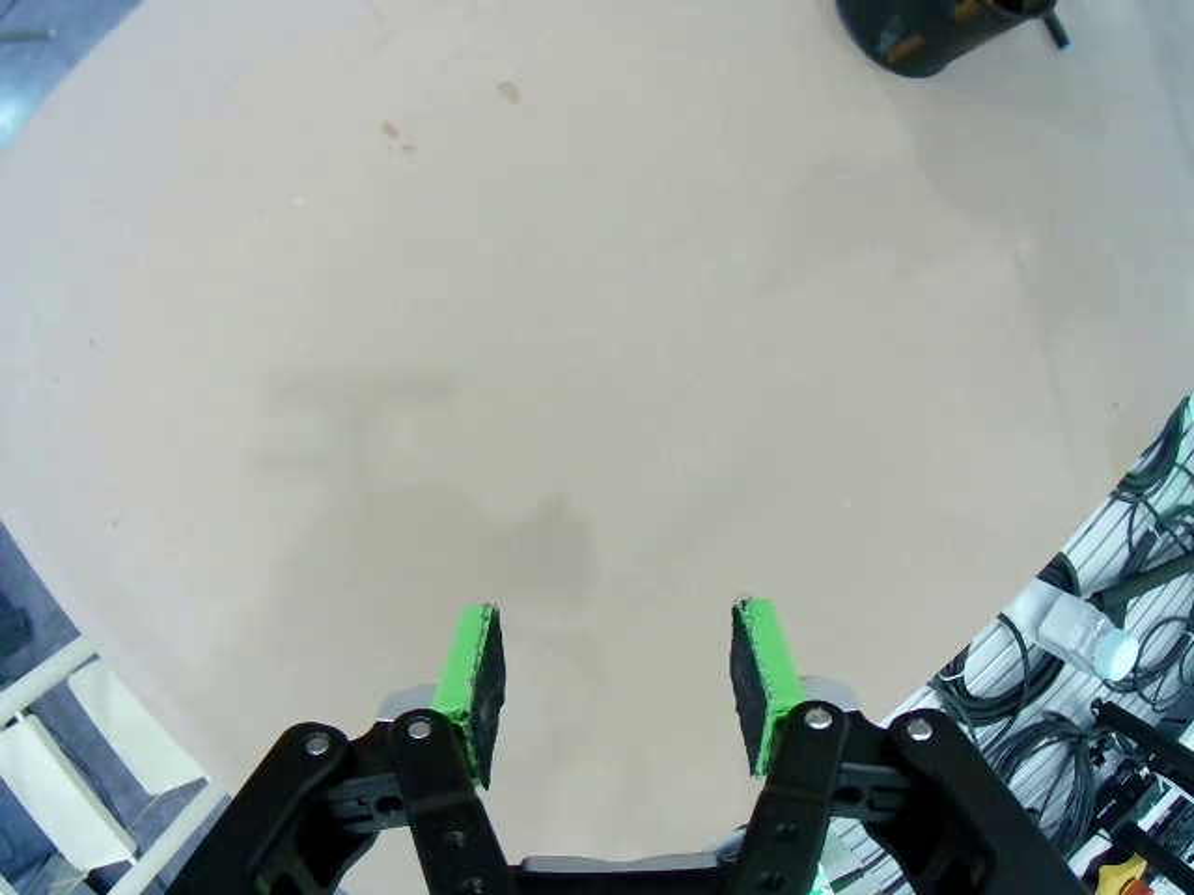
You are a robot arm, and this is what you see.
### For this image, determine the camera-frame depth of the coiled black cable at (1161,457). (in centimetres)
Around 52.9 centimeters.

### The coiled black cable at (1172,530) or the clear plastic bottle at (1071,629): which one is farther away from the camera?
The coiled black cable sits farther back.

